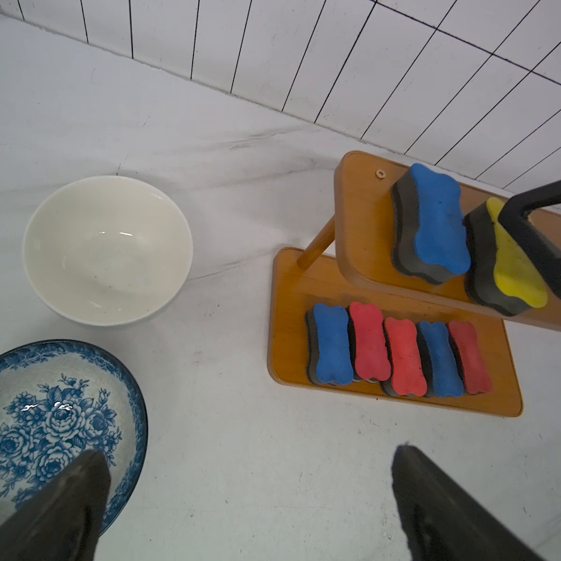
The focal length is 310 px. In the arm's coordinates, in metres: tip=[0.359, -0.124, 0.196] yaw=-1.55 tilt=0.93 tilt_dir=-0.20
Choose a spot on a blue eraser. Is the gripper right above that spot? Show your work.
Blue eraser: at (329, 369)
Going straight down, the gripper lands at: (176, 444)
Error right in the image ≈ 0.125 m
Error up in the image ≈ 0.056 m
Image right, in the arm's axes = (cos(yaw), sin(yaw)) = (cos(-1.55), sin(-1.55)) = (0.021, -1.000)
Image up, in the arm's axes = (-sin(yaw), cos(yaw)) = (1.000, 0.021)
Move = error right · image right + error up · image up = 0.125 · (0.021, -1.000) + 0.056 · (1.000, 0.021) = (0.059, -0.124) m
New position = tip + move = (0.359, -0.124) + (0.059, -0.124) = (0.418, -0.248) m
Distance to move = √(0.059² + (-0.124)²) = 0.137 m
Lined up (within 0.02 m)? 0.137 ≥ 0.02, so no
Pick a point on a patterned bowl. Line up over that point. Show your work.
Patterned bowl: at (52, 400)
Going straight down, the gripper lands at: (176, 444)
Error right in the image ≈ -0.093 m
Error up in the image ≈ 0.028 m
Image right, in the arm's axes = (cos(yaw), sin(yaw)) = (cos(-1.55), sin(-1.55)) = (0.021, -1.000)
Image up, in the arm's axes = (-sin(yaw), cos(yaw)) = (1.000, 0.021)
Move = error right · image right + error up · image up = -0.093 · (0.021, -1.000) + 0.028 · (1.000, 0.021) = (0.026, 0.094) m
New position = tip + move = (0.359, -0.124) + (0.026, 0.094) = (0.385, -0.030) m
Distance to move = √(0.026² + 0.094²) = 0.098 m
Lined up already (within 0.02 m)? 0.098 ≥ 0.02, so no
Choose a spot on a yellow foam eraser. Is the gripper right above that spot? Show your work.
Yellow foam eraser: at (516, 277)
Going straight down, the gripper lands at: (176, 444)
Error right in the image ≈ 0.157 m
Error up in the image ≈ 0.080 m
Image right, in the arm's axes = (cos(yaw), sin(yaw)) = (cos(-1.55), sin(-1.55)) = (0.021, -1.000)
Image up, in the arm's axes = (-sin(yaw), cos(yaw)) = (1.000, 0.021)
Move = error right · image right + error up · image up = 0.157 · (0.021, -1.000) + 0.080 · (1.000, 0.021) = (0.083, -0.155) m
New position = tip + move = (0.359, -0.124) + (0.083, -0.155) = (0.442, -0.279) m
Distance to move = √(0.083² + (-0.155)²) = 0.176 m
Lined up (within 0.02 m)? 0.176 ≥ 0.02, so no
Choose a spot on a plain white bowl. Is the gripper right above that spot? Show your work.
Plain white bowl: at (108, 246)
Going straight down, the gripper lands at: (176, 444)
Error right in the image ≈ -0.075 m
Error up in the image ≈ 0.154 m
Image right, in the arm's axes = (cos(yaw), sin(yaw)) = (cos(-1.55), sin(-1.55)) = (0.021, -1.000)
Image up, in the arm's axes = (-sin(yaw), cos(yaw)) = (1.000, 0.021)
Move = error right · image right + error up · image up = -0.075 · (0.021, -1.000) + 0.154 · (1.000, 0.021) = (0.152, 0.078) m
New position = tip + move = (0.359, -0.124) + (0.152, 0.078) = (0.511, -0.046) m
Distance to move = √(0.152² + 0.078²) = 0.171 m
Lined up (within 0.02 m)? 0.171 ≥ 0.02, so no
